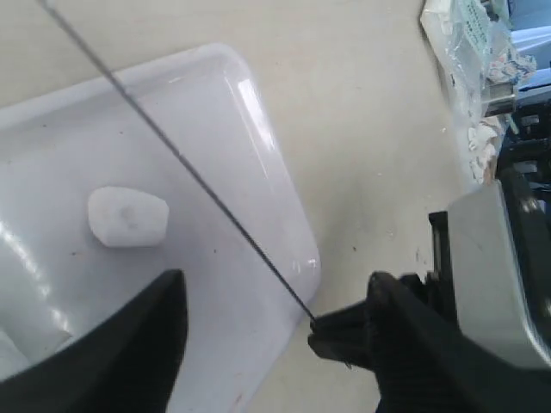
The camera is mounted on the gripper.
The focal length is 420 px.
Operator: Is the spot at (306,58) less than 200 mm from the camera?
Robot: nope
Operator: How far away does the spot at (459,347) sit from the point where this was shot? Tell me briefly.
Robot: Its depth is about 80 mm.
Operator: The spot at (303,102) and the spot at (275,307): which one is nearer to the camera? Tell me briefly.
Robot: Going with the spot at (275,307).
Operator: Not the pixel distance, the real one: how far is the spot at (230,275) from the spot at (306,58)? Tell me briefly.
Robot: Best guess: 208 mm.
